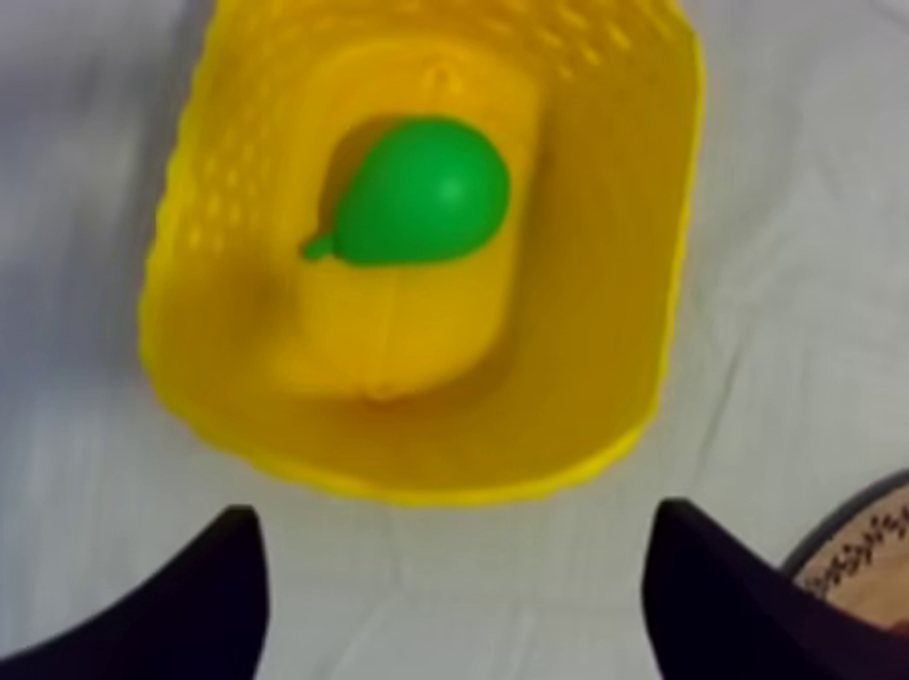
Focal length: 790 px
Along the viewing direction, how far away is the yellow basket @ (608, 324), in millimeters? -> Around 328mm.
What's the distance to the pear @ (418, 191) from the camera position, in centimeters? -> Around 31.5cm.
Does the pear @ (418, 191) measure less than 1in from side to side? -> No.
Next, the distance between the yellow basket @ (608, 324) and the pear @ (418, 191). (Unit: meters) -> Around 0.097m.
